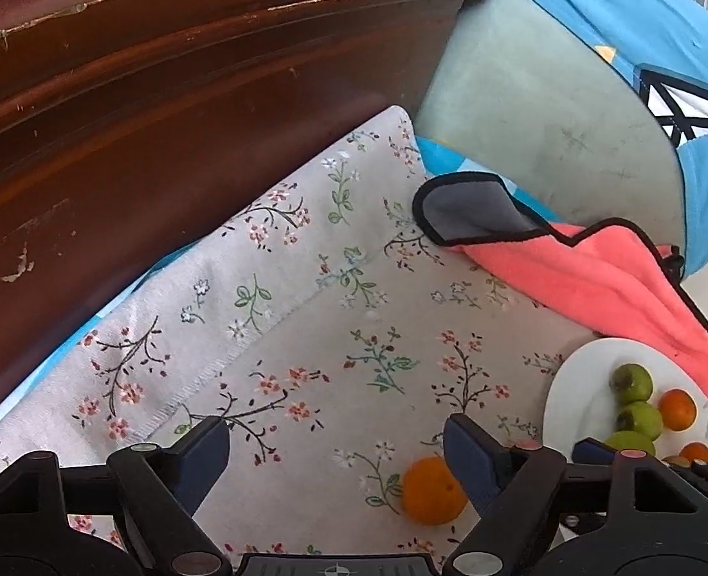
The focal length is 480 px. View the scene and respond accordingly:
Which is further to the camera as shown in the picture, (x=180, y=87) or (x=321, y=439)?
(x=321, y=439)

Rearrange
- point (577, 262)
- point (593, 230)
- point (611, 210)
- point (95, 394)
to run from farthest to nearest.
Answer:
point (611, 210), point (593, 230), point (577, 262), point (95, 394)

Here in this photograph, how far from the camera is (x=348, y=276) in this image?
0.979 ft

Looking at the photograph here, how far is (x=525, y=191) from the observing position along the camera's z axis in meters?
0.431

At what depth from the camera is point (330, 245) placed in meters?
0.289

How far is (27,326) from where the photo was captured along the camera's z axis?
0.171m

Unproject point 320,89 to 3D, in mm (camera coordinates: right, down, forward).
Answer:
(-19, -115, 261)

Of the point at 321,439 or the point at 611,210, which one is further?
the point at 611,210

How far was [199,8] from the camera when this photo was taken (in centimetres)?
13.0

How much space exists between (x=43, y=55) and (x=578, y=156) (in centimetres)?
40.7

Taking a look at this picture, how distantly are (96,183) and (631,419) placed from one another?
1.028 ft

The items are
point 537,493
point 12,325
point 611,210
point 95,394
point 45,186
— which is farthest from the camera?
point 611,210

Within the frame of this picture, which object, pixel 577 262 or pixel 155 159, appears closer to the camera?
pixel 155 159

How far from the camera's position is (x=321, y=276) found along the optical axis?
0.949ft

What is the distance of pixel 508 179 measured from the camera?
1.429ft

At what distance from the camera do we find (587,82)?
1.128 ft

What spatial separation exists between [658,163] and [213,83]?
1.165 feet

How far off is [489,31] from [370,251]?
0.238m

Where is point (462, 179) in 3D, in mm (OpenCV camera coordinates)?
(80, -80, 344)

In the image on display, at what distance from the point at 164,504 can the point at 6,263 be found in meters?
0.129

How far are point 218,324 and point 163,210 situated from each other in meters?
0.066

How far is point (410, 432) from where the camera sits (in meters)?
0.238

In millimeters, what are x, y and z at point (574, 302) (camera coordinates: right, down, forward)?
(161, 10, 324)
